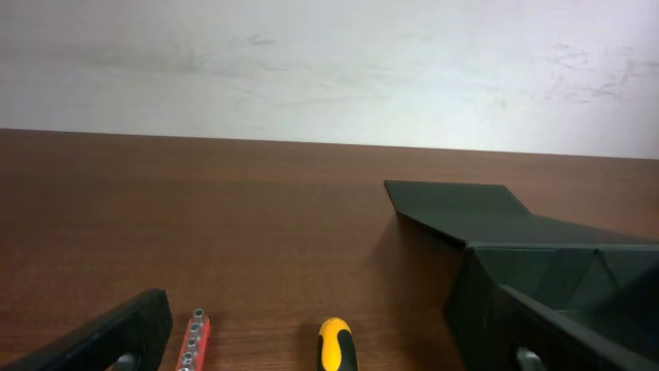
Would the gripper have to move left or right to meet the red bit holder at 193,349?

Left, no doubt.

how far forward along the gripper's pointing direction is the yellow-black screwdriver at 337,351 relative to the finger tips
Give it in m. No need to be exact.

Roughly 0.09 meters ahead of the tips.

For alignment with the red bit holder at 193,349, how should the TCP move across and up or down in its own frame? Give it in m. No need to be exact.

You'd move 0.10 meters left and 0.14 meters down.

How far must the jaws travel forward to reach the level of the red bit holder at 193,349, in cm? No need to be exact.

I'd say 9 centimeters.

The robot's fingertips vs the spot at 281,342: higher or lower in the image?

The robot's fingertips are higher in the image.

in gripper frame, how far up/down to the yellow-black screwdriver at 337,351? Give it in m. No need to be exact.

It's 0.14 meters down in the gripper's frame.

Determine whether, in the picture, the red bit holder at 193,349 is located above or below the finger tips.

The red bit holder at 193,349 appears below the finger tips in the picture.

